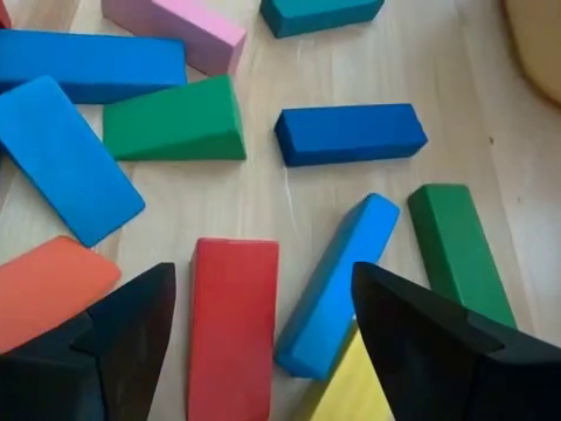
the orange block at pixel (32,294) gripper-relative location (meters; count right and up and forward as positive)	[-0.072, -0.010, +0.005]
the yellow block at pixel (346,399) gripper-relative location (meters; use signs: + is right and up and forward)	[+0.030, -0.050, +0.002]
L/R offset from the gripper to the red block at pixel (234,263) (meters; positive means right)	-0.009
the red block at pixel (234,263) forward separation from the gripper tips along the approach axis (meters)	0.020
